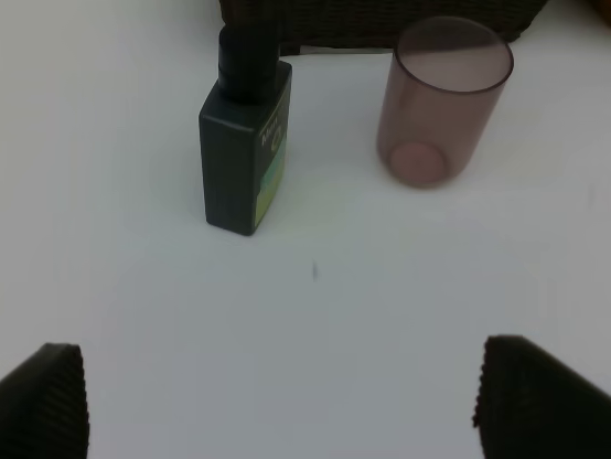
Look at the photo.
grip width for the mauve cup ... 6.3 cm
est. length of the mauve cup ... 10.7 cm
